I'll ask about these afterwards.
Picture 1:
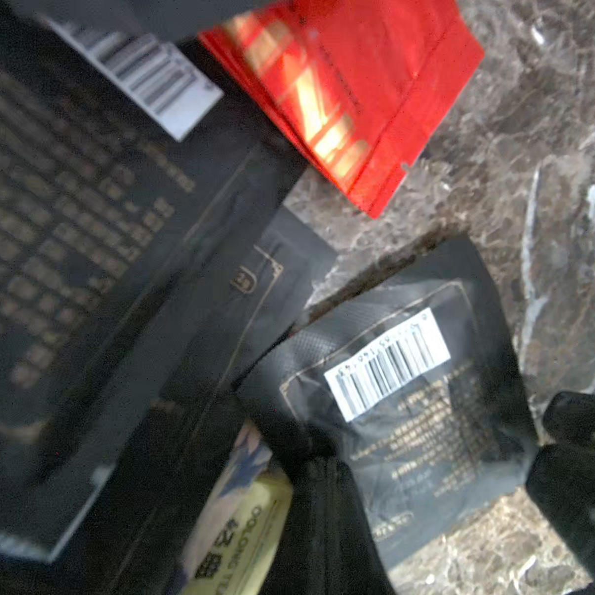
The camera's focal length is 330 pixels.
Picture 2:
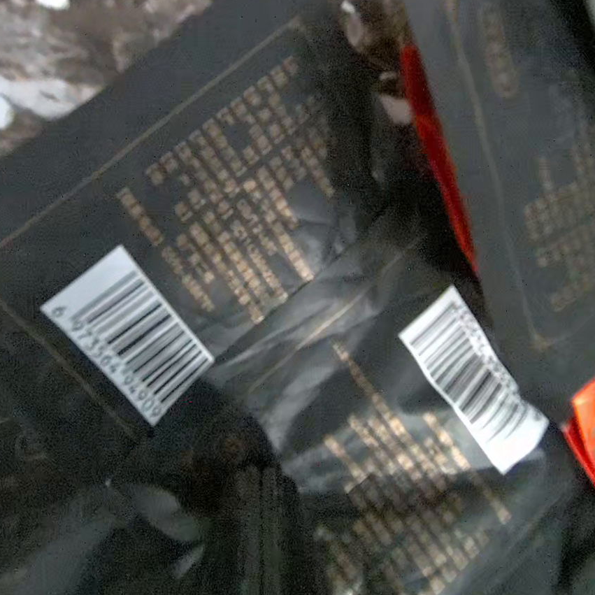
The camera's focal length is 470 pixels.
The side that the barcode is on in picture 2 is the left.
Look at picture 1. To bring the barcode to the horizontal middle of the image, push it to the left.
